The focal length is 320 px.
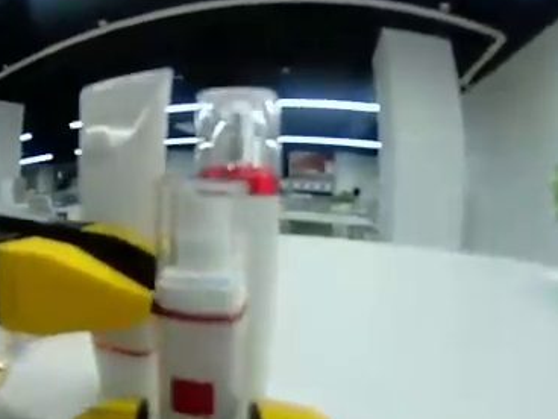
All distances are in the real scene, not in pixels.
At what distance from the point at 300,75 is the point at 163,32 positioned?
1.814 metres

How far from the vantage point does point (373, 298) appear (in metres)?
0.400

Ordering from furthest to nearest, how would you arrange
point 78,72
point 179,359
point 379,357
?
1. point 78,72
2. point 379,357
3. point 179,359

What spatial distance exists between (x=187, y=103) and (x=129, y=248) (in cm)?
516.0

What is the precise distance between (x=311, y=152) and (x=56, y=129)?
424.6cm

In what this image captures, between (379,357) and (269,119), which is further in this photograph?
(379,357)

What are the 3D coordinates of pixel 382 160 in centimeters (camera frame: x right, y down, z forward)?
(104.1, -50.7, 302.3)

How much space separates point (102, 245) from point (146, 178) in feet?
0.130

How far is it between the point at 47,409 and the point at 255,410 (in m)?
0.129

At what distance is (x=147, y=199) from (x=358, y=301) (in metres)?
0.314

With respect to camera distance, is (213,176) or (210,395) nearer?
(210,395)

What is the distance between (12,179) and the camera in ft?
9.557

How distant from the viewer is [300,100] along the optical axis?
471.8cm

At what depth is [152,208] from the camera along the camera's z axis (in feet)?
0.473

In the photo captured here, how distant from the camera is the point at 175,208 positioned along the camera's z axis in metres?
0.088

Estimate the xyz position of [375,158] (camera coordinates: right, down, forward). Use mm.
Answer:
(1703, -915, 5359)

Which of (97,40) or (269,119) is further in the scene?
(97,40)

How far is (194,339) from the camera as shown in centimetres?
8.3

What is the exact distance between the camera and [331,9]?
8.126ft

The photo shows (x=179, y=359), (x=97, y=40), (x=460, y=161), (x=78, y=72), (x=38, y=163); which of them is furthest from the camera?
(x=38, y=163)

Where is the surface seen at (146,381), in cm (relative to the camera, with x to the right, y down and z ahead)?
(-6.7, 9.0, 13.8)

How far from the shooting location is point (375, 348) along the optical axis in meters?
0.248

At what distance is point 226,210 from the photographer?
9.2cm
